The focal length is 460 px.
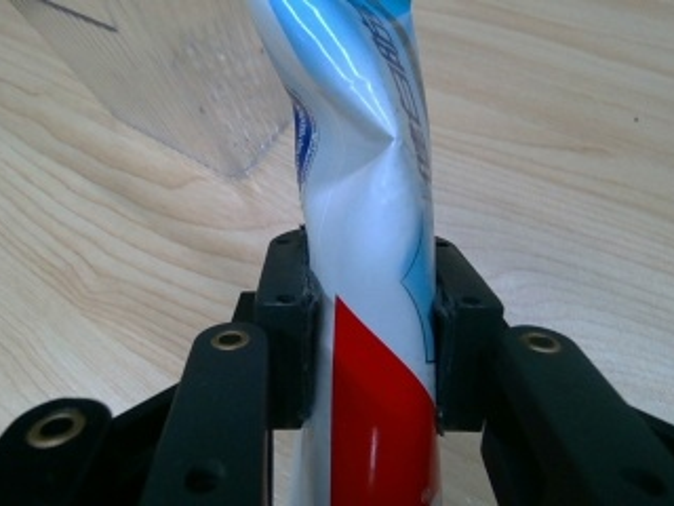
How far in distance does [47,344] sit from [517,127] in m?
0.237

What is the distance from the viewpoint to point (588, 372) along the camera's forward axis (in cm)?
6.6

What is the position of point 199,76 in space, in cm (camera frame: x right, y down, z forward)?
(-5.0, -6.3, 16.3)

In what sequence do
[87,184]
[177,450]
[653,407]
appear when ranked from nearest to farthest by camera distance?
[177,450]
[653,407]
[87,184]

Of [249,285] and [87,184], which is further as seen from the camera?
[87,184]

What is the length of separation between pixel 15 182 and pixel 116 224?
0.244 feet

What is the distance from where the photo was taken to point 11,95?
0.272m

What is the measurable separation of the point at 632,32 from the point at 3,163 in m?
0.342

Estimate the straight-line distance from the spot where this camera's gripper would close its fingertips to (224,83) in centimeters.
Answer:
10.8

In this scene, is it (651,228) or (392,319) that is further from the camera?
(651,228)

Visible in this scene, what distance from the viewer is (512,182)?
0.205 meters

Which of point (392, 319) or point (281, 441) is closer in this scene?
point (392, 319)

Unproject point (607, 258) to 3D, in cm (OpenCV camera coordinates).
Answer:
(10.8, 0.2, 18.6)

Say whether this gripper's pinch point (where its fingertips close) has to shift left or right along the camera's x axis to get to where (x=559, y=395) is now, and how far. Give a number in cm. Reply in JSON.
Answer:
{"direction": "right", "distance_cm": 2.5}

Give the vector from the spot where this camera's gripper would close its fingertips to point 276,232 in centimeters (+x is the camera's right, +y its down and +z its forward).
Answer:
(-3.3, -1.6, 9.6)

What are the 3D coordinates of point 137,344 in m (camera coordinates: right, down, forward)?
(-0.086, 0.040, 0.194)

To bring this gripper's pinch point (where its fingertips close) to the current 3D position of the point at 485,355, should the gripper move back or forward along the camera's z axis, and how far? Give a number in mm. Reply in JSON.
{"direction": "back", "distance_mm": 35}

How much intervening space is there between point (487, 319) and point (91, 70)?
20.9cm

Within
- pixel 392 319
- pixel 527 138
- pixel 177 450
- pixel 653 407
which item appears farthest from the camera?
pixel 527 138

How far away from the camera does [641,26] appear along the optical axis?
0.234 metres

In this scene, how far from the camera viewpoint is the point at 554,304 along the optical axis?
181mm

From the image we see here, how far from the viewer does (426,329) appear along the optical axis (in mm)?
79

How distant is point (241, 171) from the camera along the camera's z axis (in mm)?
219

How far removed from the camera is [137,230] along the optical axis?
21.9 centimetres

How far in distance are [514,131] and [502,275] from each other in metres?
0.073

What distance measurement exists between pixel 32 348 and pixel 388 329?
0.193m

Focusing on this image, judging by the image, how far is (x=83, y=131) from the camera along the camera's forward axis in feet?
0.824
